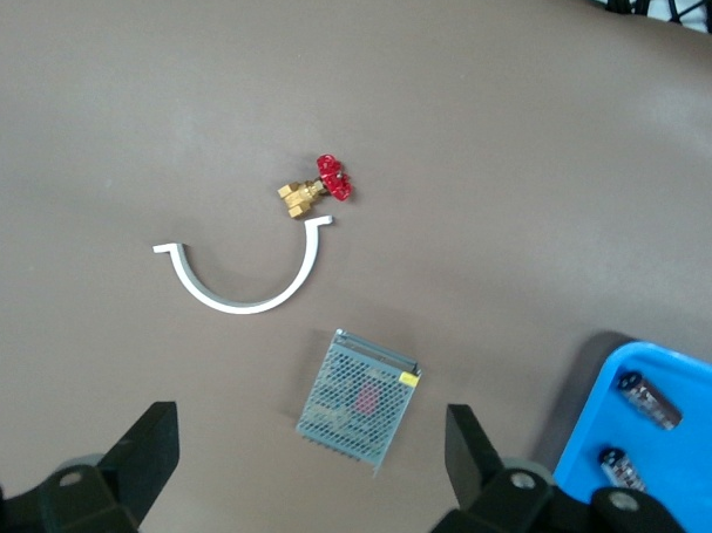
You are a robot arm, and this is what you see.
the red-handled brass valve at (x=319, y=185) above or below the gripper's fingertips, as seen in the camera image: above
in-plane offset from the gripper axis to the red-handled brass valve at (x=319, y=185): left: 1 centimetre, up: 11 centimetres
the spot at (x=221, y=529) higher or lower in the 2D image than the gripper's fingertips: lower
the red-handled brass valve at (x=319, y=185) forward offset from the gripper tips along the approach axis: 32 centimetres
